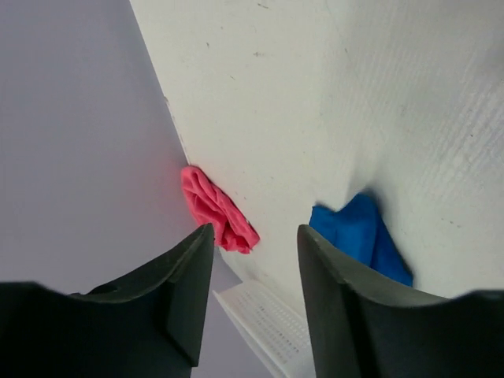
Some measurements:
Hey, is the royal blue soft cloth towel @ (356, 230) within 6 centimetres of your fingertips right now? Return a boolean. False
